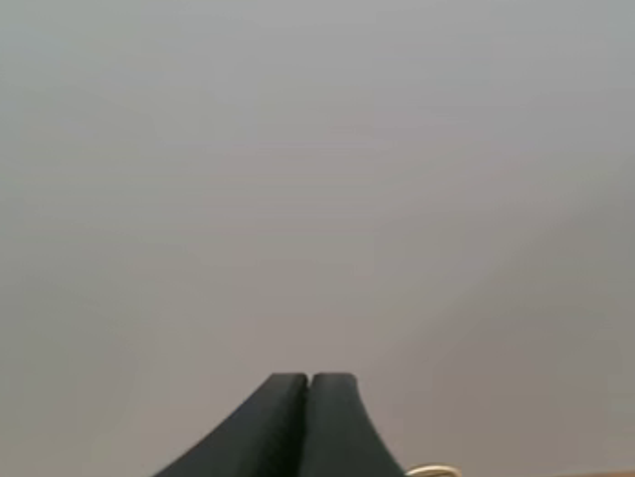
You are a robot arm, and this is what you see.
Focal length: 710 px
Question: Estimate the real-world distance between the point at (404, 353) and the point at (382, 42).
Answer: about 23.8 cm

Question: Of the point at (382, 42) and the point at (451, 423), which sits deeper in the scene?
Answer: the point at (451, 423)

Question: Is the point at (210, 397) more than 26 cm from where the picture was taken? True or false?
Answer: true

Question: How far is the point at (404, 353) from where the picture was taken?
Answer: about 55.8 cm

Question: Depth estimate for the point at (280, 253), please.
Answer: about 53.2 cm

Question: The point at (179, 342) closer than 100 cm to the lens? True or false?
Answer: true

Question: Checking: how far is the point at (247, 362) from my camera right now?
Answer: about 56.3 cm

